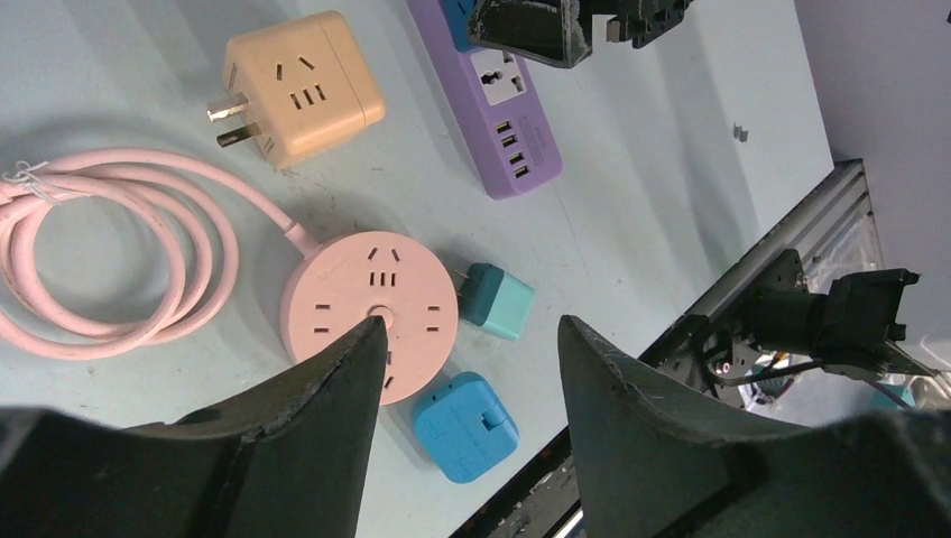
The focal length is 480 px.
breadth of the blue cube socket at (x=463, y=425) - 5.6 cm.
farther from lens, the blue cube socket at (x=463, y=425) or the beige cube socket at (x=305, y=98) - The blue cube socket.
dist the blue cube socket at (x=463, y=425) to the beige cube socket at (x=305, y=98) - 21.3 cm.
